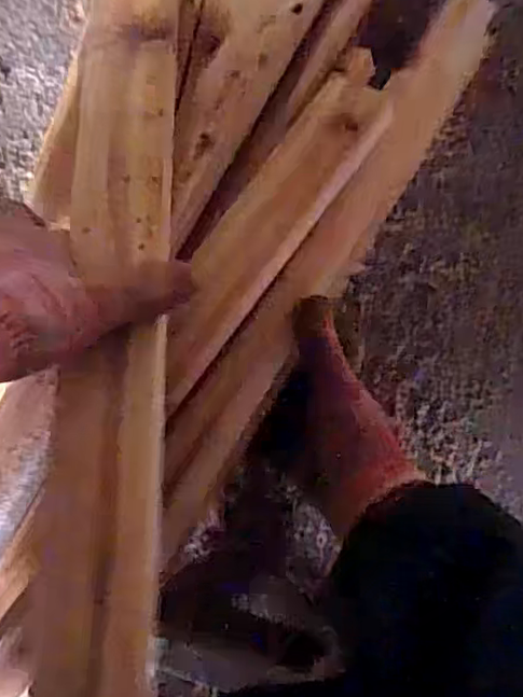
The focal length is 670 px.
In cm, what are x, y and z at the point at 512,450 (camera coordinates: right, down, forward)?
(20.3, 8.4, 55.2)

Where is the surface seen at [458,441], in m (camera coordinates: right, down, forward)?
(0.157, 0.075, 0.541)

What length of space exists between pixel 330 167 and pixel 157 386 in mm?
161

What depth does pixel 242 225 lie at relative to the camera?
0.38 meters

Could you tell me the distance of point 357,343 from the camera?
1.720 ft

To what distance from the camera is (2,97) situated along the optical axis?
1.571 ft

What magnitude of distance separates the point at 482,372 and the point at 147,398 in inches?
12.63

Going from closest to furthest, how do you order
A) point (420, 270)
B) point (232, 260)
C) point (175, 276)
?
point (175, 276), point (232, 260), point (420, 270)

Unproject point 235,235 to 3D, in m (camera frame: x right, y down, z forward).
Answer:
(-0.015, -0.064, 0.382)

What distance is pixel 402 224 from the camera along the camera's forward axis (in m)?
0.53

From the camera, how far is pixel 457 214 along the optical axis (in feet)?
1.77

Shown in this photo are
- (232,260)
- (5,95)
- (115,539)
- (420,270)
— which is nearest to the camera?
(115,539)

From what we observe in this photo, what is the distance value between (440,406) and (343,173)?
22.6 cm

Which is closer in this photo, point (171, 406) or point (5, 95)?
point (171, 406)

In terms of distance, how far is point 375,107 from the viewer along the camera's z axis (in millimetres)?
391

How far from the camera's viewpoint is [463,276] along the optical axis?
54.3cm

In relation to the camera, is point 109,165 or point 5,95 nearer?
point 109,165

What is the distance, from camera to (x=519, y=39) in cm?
55.7

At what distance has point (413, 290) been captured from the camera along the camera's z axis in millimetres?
536

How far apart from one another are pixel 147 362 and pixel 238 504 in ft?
0.69

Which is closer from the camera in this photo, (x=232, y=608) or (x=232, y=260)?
(x=232, y=260)

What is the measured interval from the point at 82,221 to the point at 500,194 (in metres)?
0.35

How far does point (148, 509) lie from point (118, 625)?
0.172 feet
